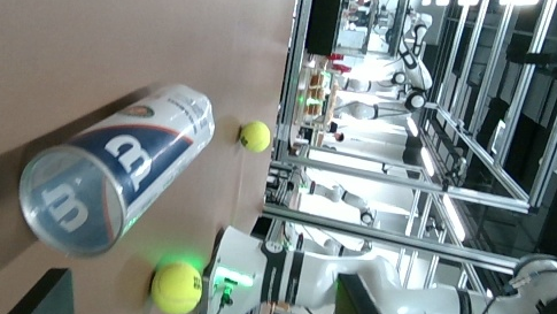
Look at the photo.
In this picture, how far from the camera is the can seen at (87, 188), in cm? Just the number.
28.3
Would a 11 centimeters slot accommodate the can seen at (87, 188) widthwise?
Yes.
